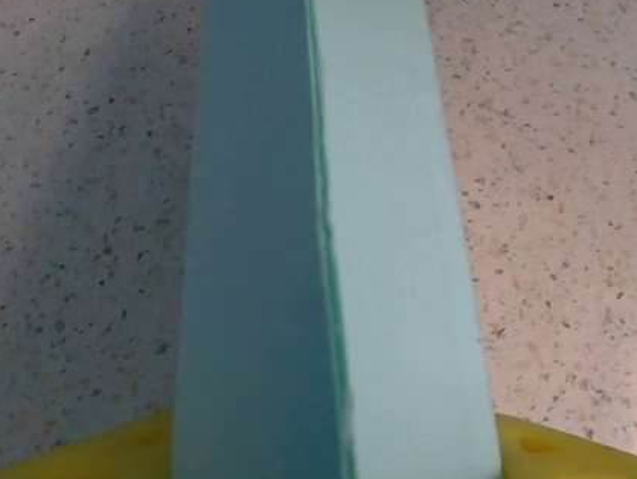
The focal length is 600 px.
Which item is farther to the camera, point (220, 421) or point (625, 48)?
point (625, 48)

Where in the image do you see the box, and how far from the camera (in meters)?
(380, 243), 0.085 meters

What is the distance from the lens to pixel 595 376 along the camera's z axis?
0.19 metres

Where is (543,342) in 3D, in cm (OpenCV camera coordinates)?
(7.3, 3.3, 19.1)

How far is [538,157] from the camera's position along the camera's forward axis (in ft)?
0.71

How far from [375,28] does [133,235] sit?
13.3 centimetres

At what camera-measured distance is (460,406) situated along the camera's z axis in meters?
0.08

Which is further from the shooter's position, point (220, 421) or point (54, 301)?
point (54, 301)

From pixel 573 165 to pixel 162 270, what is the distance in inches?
5.99

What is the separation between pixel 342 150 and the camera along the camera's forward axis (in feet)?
0.29

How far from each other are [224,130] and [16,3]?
0.664 ft

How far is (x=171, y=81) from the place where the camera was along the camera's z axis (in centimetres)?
23.2

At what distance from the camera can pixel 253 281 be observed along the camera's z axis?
85mm

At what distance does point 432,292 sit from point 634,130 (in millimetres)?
177

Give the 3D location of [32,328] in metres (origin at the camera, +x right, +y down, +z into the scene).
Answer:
(-0.093, 0.029, 0.196)

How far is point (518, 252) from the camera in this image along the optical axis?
203 millimetres

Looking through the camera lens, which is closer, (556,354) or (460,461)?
(460,461)

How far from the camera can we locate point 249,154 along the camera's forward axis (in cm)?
9.5
